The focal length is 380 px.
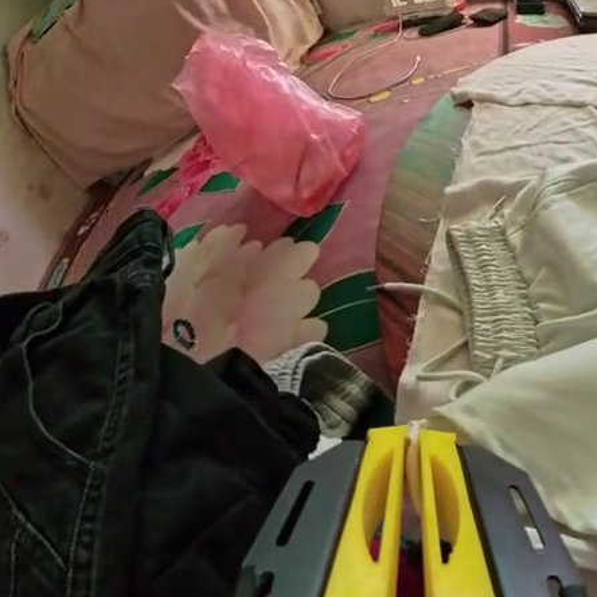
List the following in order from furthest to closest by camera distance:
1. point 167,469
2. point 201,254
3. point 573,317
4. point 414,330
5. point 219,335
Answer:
point 201,254 → point 219,335 → point 414,330 → point 573,317 → point 167,469

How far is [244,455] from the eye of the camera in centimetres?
20.1

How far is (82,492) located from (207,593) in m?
0.08

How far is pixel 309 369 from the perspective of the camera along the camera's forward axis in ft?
1.39

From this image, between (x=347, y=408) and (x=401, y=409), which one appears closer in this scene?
(x=401, y=409)

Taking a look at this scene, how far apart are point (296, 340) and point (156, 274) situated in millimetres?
315

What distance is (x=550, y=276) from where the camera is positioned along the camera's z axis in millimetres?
302

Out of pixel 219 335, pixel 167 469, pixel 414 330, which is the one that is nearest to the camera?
pixel 167 469

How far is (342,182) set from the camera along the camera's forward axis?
2.401 ft

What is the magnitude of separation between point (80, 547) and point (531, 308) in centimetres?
37.3

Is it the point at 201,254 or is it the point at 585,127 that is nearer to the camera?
the point at 585,127

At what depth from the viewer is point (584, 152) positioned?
0.40 meters

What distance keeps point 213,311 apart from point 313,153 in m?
0.33

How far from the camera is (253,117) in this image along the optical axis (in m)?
0.68

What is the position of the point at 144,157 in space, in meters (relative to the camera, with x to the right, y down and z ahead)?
(-0.702, -0.656, 1.691)

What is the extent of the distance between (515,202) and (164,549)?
0.45 m

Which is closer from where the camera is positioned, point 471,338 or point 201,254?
point 471,338

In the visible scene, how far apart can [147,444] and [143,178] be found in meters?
1.64

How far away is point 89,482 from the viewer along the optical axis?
0.526 ft

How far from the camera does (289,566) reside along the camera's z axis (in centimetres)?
6.5

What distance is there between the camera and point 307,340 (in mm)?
549

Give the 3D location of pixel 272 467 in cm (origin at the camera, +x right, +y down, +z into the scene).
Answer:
(-1.8, 9.0, 19.8)

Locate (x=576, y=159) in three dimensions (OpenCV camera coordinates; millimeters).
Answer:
(321, -206, 394)
